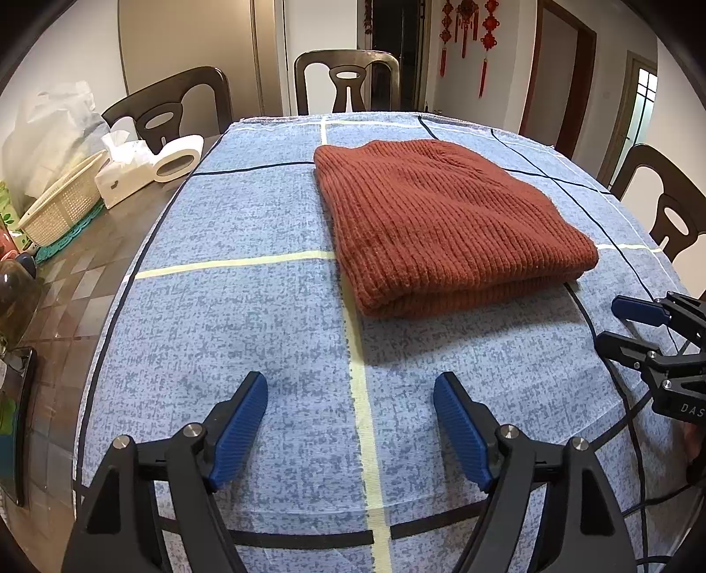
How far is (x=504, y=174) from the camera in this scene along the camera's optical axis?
0.636 ft

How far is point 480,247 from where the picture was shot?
124 mm

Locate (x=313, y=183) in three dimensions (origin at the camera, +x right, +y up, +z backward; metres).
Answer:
(-0.032, 0.110, -0.232)

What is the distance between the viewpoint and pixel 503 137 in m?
0.408

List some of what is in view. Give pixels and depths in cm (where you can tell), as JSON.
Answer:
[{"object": "paper roll", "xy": [178, 158], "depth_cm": 28.9}, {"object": "blue checked tablecloth", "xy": [247, 326], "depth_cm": 13.5}, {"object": "woven basket", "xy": [61, 207]}, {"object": "tissue box", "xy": [123, 172]}, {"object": "rust-red knitted sweater", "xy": [441, 220], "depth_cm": 13.4}]

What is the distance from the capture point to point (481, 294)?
5.38 inches

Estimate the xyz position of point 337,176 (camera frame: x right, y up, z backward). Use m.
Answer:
(-0.008, 0.092, -0.182)

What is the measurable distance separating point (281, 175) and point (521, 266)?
0.745 feet

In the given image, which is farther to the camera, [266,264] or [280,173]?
[280,173]

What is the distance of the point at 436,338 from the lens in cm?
13.3

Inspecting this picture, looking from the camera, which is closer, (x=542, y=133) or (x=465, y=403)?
(x=465, y=403)

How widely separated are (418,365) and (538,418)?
7.0 centimetres

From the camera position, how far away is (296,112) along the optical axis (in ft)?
2.758

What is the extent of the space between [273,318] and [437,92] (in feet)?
11.635

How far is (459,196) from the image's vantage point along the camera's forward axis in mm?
165

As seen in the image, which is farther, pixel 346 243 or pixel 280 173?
pixel 280 173

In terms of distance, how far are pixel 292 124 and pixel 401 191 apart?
322mm

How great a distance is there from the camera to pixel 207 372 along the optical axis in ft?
0.386
